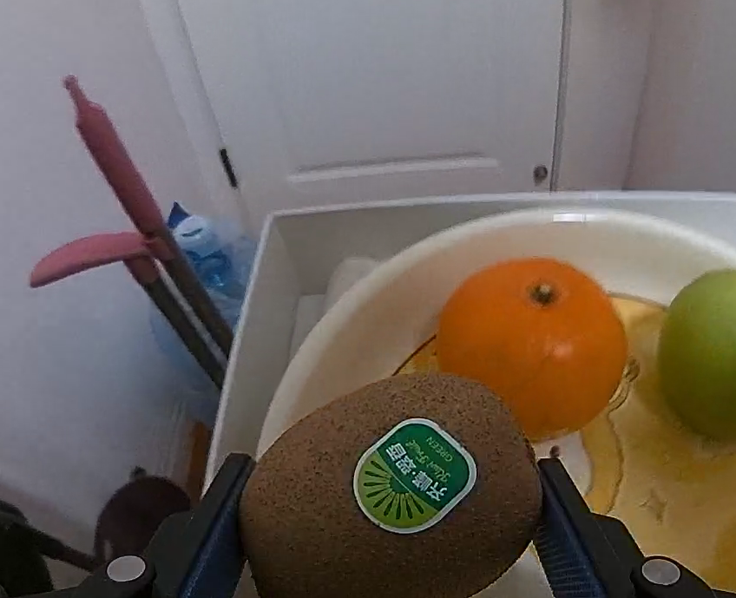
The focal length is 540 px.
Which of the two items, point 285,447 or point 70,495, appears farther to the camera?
point 70,495

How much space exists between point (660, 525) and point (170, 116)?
3.675ft

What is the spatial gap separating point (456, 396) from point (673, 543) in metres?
0.097

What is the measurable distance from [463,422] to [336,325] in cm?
7.7

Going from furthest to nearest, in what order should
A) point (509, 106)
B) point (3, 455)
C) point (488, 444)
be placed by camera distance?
point (509, 106) → point (3, 455) → point (488, 444)

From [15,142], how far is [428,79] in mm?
777

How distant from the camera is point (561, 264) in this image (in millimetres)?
151

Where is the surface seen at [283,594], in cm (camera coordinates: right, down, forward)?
(-1.5, 5.0, 8.1)

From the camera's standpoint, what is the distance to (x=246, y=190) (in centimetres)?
124.9

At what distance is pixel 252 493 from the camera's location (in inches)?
3.49

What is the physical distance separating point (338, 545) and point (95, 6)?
96.1 centimetres

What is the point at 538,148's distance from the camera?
3.731 feet

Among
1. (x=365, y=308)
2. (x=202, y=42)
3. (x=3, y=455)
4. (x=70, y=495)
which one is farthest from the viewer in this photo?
(x=202, y=42)

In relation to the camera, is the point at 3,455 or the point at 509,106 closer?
the point at 3,455

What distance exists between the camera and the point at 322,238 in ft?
0.668

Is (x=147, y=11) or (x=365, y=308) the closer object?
(x=365, y=308)

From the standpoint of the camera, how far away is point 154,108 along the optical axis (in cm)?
95.7

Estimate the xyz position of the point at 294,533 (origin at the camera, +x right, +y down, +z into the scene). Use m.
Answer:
(-0.012, 0.038, 0.080)

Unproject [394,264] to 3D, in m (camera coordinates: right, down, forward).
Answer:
(0.009, -0.011, 0.174)

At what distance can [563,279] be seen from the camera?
0.472ft

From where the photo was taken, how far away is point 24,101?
0.588 m

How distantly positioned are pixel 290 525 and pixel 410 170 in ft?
3.870

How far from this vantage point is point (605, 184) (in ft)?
3.940
